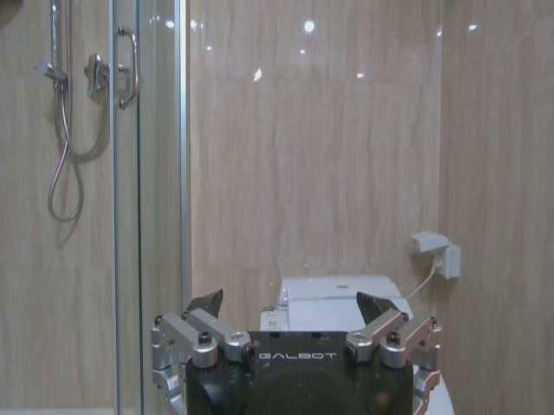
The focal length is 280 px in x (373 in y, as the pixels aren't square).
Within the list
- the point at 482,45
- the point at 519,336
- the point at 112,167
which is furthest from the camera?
the point at 482,45

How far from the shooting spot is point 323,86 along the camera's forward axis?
1.161 metres

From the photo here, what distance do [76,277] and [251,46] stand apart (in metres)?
0.991

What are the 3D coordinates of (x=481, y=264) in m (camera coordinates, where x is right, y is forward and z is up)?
(0.686, 0.938, -0.131)

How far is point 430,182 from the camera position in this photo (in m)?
1.167

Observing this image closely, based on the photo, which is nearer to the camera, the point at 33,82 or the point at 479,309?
the point at 479,309

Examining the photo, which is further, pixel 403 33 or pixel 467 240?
pixel 403 33

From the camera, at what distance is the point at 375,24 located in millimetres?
1143

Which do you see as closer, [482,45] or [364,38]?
[482,45]

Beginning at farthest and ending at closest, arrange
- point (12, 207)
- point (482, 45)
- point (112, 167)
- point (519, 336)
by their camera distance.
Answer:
point (12, 207) > point (482, 45) > point (519, 336) > point (112, 167)

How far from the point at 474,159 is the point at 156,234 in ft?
3.664

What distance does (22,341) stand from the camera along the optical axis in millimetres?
1099

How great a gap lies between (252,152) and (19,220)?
0.940 meters

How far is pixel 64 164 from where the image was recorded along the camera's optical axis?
3.595 ft

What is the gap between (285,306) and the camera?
0.967 m

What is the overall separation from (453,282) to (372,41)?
0.798 metres

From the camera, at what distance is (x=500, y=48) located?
0.867 metres

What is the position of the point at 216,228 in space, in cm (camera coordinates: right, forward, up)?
(-26.0, 114.6, -4.7)

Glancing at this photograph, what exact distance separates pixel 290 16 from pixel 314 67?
184mm

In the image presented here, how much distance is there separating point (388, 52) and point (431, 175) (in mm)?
430

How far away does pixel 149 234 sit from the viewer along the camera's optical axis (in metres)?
0.837

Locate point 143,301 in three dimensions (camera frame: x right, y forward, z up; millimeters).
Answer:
(-403, 818, -194)

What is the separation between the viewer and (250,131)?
115.1 cm
